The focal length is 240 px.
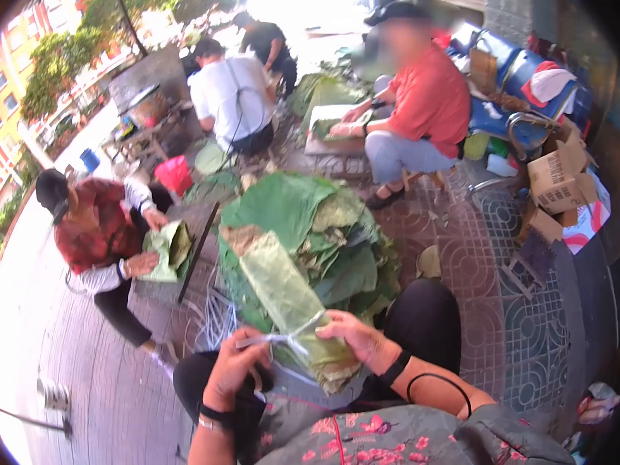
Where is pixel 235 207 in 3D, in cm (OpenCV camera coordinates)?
(-22.6, -7.7, 70.2)

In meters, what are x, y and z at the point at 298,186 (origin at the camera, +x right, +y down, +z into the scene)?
(-0.034, -0.142, 0.727)

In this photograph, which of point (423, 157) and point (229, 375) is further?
point (423, 157)

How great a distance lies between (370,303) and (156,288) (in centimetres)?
80.5

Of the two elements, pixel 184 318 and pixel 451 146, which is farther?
pixel 184 318

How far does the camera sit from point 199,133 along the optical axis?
194.3 centimetres

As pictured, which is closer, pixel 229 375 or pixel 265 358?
pixel 229 375

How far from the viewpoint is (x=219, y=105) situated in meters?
1.014

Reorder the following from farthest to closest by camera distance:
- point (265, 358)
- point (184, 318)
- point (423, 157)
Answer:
1. point (184, 318)
2. point (423, 157)
3. point (265, 358)

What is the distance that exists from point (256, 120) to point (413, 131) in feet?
2.571

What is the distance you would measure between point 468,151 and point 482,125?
503mm

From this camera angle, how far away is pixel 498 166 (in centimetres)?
112.5

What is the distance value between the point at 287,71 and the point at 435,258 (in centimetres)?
198.1

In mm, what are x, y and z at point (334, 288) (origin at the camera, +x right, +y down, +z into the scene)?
(69, 157, 661)

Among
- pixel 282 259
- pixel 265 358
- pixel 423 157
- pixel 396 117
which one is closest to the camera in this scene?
pixel 265 358

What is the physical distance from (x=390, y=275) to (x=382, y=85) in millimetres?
1002

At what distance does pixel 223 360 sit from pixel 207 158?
1.668 m

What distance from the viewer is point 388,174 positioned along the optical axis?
36.18 inches

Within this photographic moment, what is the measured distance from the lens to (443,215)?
1.106m

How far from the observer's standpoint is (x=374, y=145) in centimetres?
82.4

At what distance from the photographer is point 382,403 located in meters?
0.330

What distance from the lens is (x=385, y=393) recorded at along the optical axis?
348 millimetres

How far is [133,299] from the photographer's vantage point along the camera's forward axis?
110.0cm
